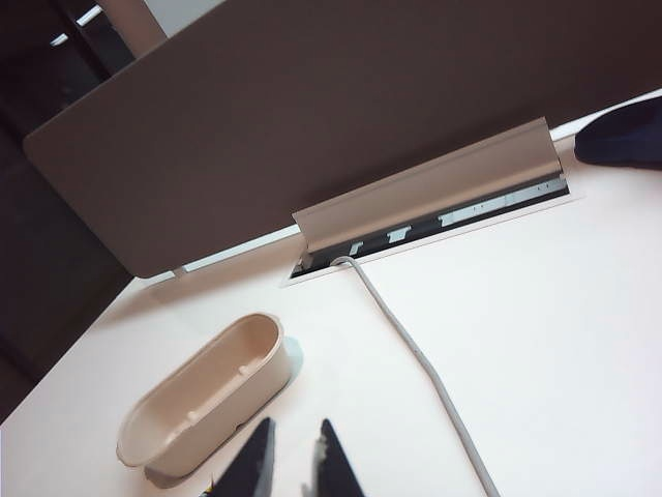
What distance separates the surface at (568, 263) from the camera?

41.5 cm.

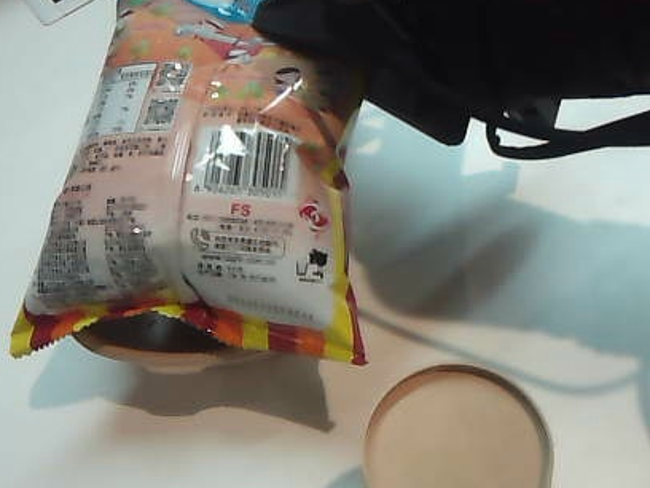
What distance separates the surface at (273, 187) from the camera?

25.3 cm.

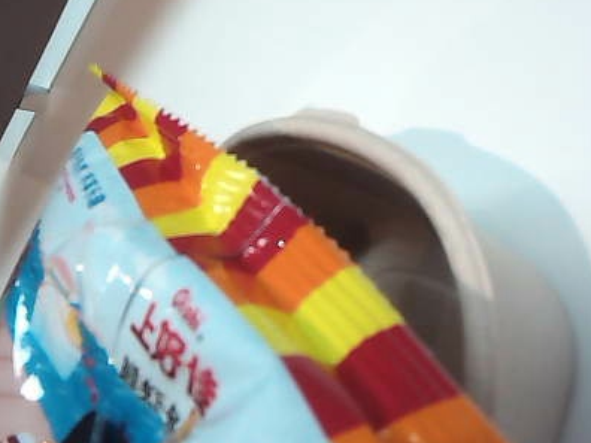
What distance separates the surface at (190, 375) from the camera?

8.2 cm.

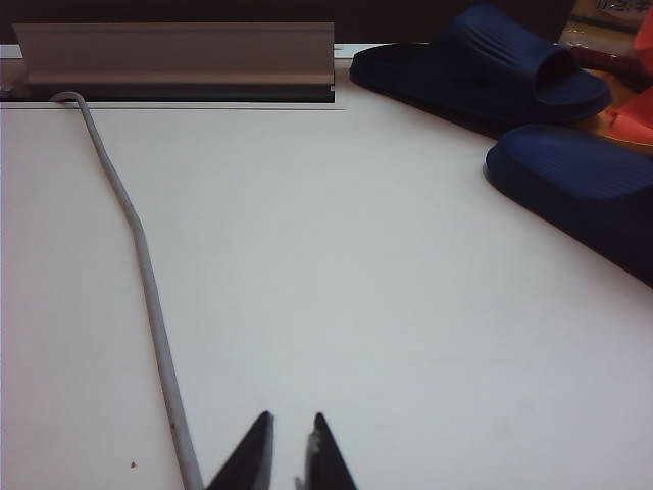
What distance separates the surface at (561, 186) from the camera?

31.4 cm.

